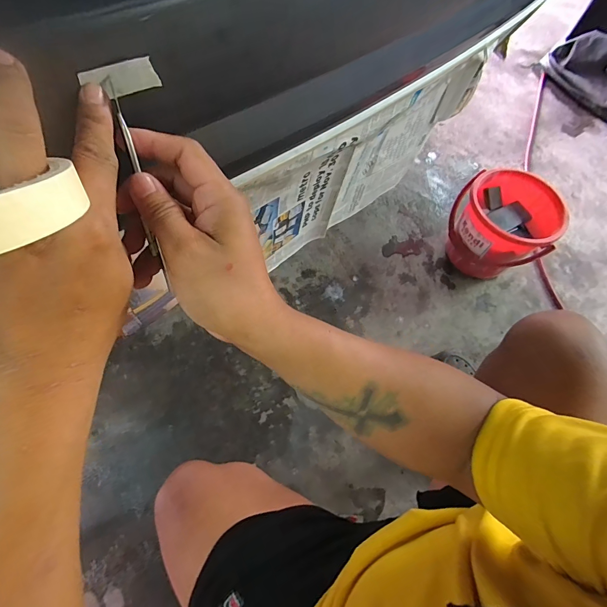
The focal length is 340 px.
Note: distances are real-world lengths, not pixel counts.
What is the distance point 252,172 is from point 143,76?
5.35 inches

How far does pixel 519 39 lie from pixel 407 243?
5.971 feet

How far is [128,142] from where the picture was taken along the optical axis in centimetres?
21.3

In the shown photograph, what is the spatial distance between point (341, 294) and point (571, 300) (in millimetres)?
682

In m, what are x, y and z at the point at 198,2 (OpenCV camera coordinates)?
(-0.061, -0.176, 0.201)

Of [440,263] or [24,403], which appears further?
[440,263]

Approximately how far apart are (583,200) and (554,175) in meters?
0.15

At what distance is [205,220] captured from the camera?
0.22 meters

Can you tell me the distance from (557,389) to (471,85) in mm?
516

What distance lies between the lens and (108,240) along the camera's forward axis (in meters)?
0.18

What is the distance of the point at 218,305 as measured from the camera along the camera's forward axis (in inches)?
8.46

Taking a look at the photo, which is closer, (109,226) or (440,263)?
(109,226)

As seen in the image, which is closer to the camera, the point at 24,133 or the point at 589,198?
the point at 24,133

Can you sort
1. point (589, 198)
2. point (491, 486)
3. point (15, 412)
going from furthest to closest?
point (589, 198), point (491, 486), point (15, 412)

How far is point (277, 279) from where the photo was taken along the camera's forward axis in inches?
38.43

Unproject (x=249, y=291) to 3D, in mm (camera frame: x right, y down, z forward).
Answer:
(-35, -8, 224)

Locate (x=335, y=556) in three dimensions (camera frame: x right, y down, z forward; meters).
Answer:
(0.043, 0.347, 0.473)

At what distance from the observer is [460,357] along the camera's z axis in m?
0.86

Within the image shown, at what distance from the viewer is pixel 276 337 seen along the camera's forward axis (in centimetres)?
23.5

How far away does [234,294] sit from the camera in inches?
8.61

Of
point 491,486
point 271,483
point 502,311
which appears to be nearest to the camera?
point 491,486

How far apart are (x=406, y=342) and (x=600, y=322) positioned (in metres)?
0.61

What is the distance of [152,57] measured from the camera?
209 millimetres
